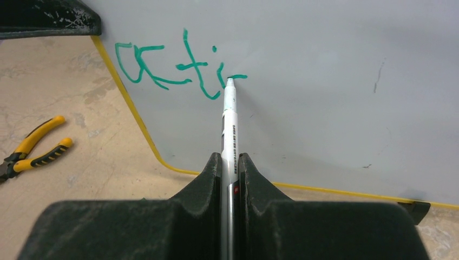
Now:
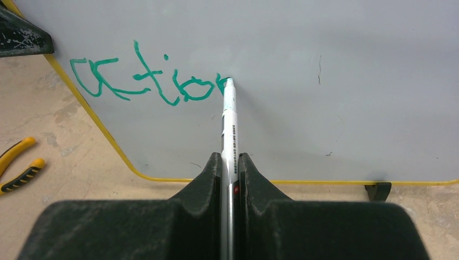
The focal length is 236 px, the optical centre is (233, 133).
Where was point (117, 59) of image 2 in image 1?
[163, 46]
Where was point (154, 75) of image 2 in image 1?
[198, 66]
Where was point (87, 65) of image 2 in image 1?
[131, 50]
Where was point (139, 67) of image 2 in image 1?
[185, 57]
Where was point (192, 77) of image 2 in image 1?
[238, 72]
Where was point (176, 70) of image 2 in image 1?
[222, 63]
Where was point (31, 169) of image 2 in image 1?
[59, 148]
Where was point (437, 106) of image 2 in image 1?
out of view
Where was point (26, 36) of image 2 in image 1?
[78, 15]
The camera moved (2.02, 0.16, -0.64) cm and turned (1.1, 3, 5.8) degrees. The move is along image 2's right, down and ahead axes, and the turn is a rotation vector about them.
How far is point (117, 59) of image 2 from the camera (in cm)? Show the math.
Match in image 1: (163, 46)
Lens distortion: small
Corrected for the turn = (163, 46) rotated by (-1.1, -3, -5.8) degrees = (141, 58)
Shift in x = 141 - 117 = 24 px
Pixels from centre = 141 - 233 = -92 px
Depth = (focal length · move right - pixels from centre · move ahead) / shift = (236 · 2.02 - (-92) · (-0.64)) / 24 = (476.72 - 58.88) / 24 = 417.84 / 24 = 17.4 cm
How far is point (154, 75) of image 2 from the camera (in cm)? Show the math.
Match in image 1: (198, 66)
Lens distortion: small
Corrected for the turn = (198, 66) rotated by (-1.1, -3, -5.8) degrees = (179, 75)
Shift in x = 179 - 154 = 25 px
Pixels from centre = 179 - 233 = -54 px
Depth = (focal length · move right - pixels from centre · move ahead) / shift = (236 · 2.02 - (-54) · (-0.64)) / 25 = (476.72 - 34.56) / 25 = 442.16 / 25 = 17.7 cm
